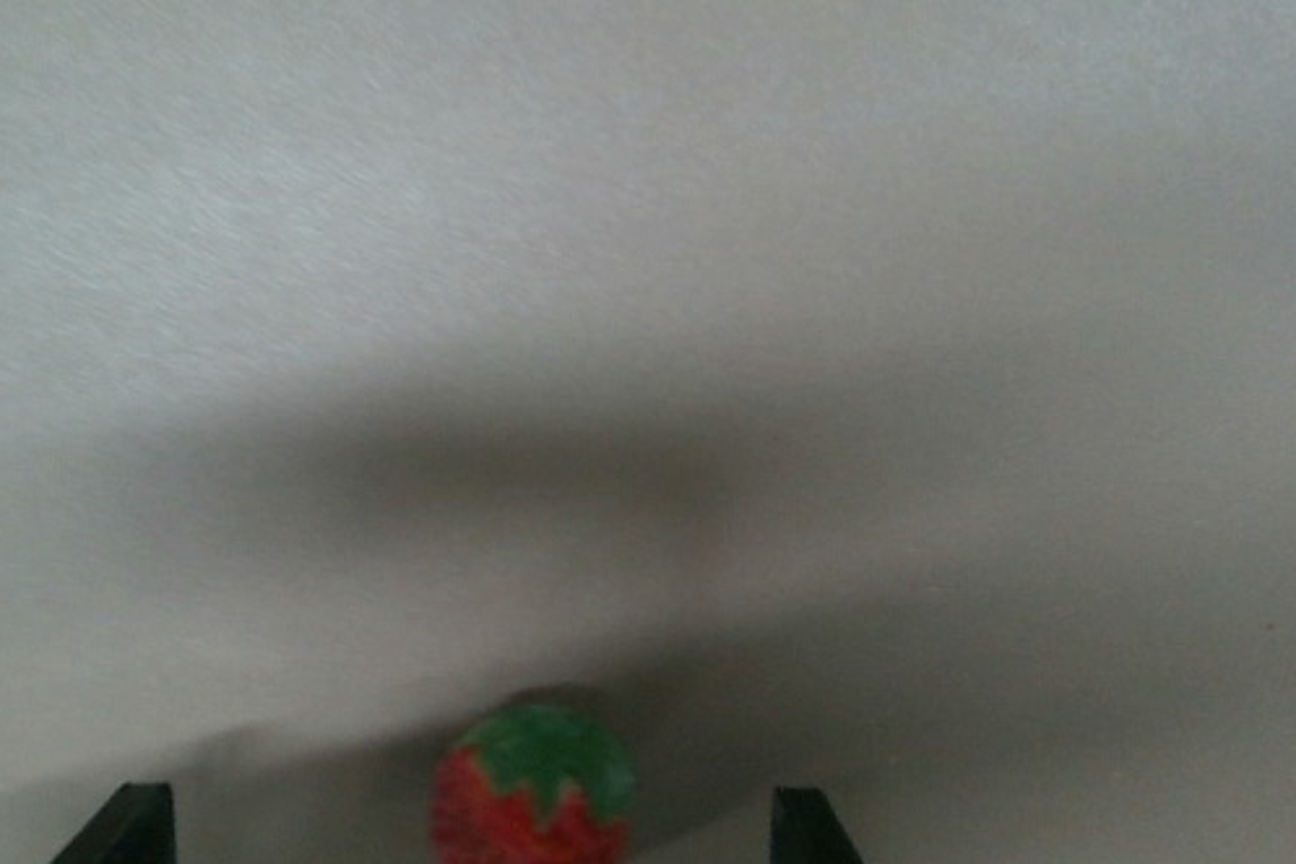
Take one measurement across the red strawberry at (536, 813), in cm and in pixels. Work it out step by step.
Real size ≈ 2.8 cm
Edge pixels: (436, 801), (624, 824)
Apparent size = √((624 − 436)² + (824 − 801)²) = 189 px
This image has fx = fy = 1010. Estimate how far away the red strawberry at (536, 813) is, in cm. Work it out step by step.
Depth = focal length × real size ÷ apparent size = 1010 × 2.8 ÷ 189 = 15.0 cm
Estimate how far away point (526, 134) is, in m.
0.16
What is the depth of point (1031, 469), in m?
0.17
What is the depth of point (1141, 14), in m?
0.17
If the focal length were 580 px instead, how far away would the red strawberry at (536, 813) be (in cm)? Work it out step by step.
Depth = focal length × real size ÷ apparent size = 580 × 2.8 ÷ 189 = 8.6 cm
